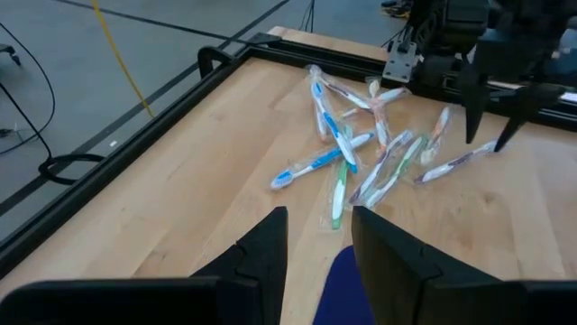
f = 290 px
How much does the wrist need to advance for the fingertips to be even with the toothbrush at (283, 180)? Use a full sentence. Along where the gripper points, the separation between its tips and the toothbrush at (283, 180) is 25.1cm.
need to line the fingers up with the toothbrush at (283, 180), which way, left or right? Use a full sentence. Measured against the claw, the toothbrush at (283, 180) lies left.
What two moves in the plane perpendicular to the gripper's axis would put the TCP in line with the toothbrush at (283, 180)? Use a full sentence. The in-plane displacement from the gripper axis to the toothbrush at (283, 180) amounts to 2.0cm to the left and 9.1cm down.
